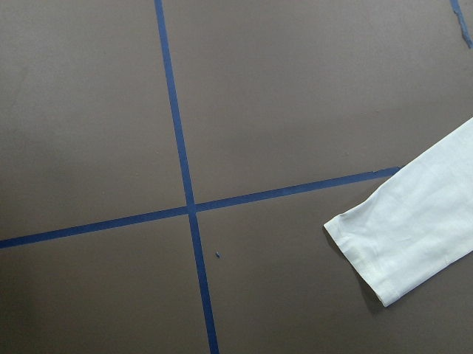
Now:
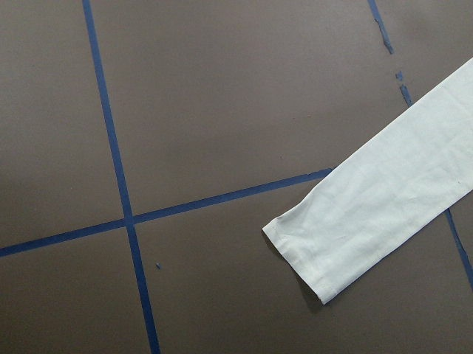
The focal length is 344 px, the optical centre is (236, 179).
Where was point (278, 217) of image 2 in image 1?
[341, 215]
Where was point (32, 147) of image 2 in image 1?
[102, 132]
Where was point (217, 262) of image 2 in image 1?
[276, 256]
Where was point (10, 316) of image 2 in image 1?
[77, 293]
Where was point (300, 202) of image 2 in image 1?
[365, 200]
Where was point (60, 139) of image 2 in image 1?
[128, 125]
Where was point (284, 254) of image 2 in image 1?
[345, 252]
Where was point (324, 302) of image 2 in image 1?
[385, 304]
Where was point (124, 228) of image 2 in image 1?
[186, 215]
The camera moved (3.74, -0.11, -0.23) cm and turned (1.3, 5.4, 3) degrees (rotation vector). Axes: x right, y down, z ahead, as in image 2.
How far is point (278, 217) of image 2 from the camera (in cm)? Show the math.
Same point in image 1: (341, 215)
Lens distortion: small
With the camera's turn undone = (341, 215) rotated by (-1.3, -5.4, -3) degrees = (309, 217)
Shift in x = 309 − 278 = 31 px
Pixels from centre = 309 − 236 = 73 px
Depth = (focal length × move right − pixels from centre × move ahead) / shift = (344 × 3.74 − 73 × (-0.23)) / 31 = (1286.56 − (-16.79)) / 31 = 1303.35 / 31 = 42.0 cm
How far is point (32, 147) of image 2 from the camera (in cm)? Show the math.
Same point in image 1: (102, 132)
Lens distortion: small
With the camera's turn undone = (102, 132) rotated by (-1.3, -5.4, -3) degrees = (61, 146)
Shift in x = 61 − 32 = 29 px
Pixels from centre = 61 − 236 = -175 px
Depth = (focal length × move right − pixels from centre × move ahead) / shift = (344 × 3.74 − (-175) × (-0.23)) / 29 = (1286.56 − 40.25) / 29 = 1246.31 / 29 = 43.0 cm
